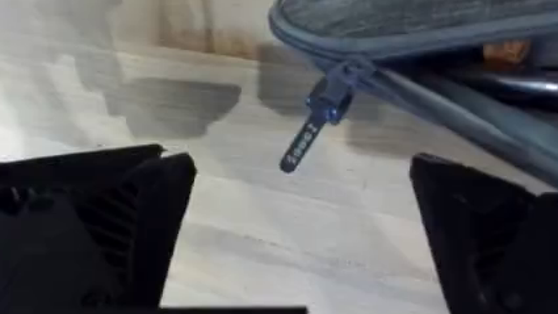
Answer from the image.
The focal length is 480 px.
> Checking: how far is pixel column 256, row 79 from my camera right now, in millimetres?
306 millimetres.
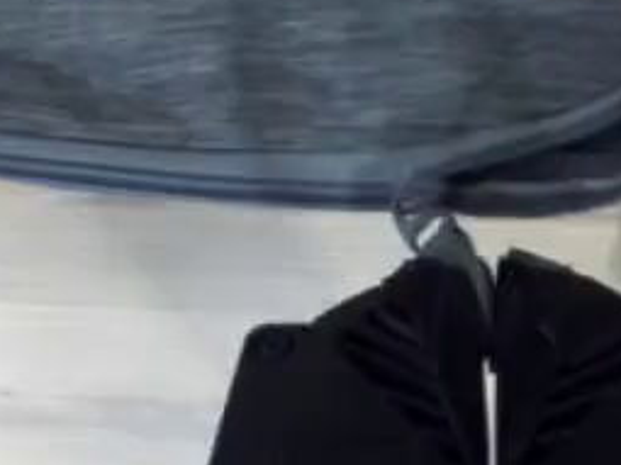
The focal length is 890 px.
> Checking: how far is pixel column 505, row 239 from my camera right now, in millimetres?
306 millimetres.
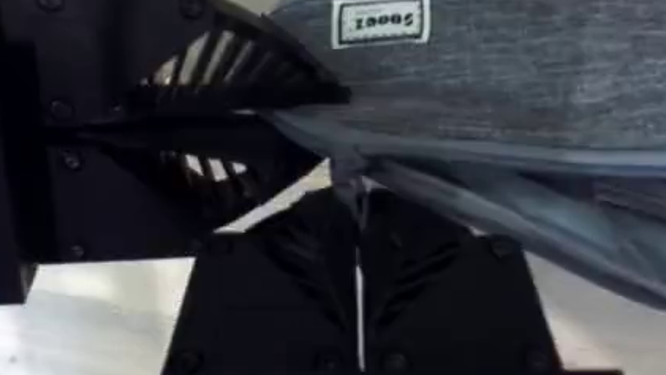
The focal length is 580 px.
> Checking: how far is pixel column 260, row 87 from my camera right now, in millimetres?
193 millimetres.
